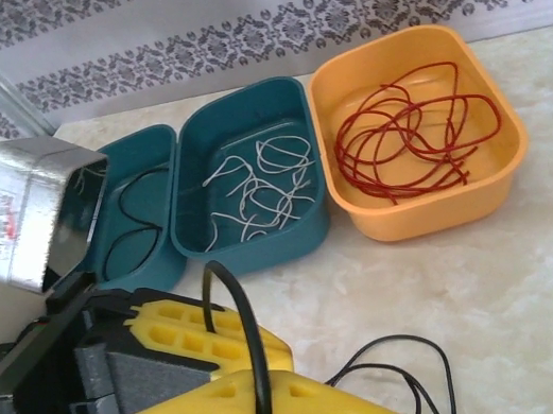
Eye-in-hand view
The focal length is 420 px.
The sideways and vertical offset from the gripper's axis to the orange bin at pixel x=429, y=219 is 14.5 cm to the right and 7.0 cm down.
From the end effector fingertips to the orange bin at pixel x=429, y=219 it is 30.1 cm.
